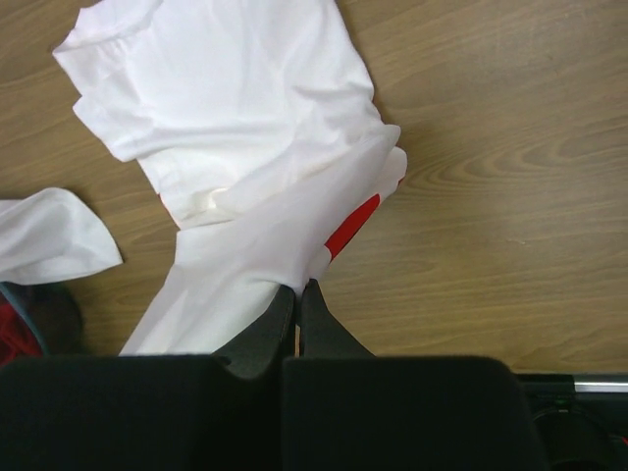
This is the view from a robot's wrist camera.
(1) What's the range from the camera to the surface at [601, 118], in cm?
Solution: 26.4 cm
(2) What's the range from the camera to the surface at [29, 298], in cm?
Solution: 45.0 cm
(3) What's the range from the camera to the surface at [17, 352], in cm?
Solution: 42.2 cm
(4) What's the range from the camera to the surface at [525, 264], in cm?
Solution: 31.1 cm
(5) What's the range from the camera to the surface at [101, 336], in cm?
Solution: 51.2 cm
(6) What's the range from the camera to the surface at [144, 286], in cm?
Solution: 45.7 cm
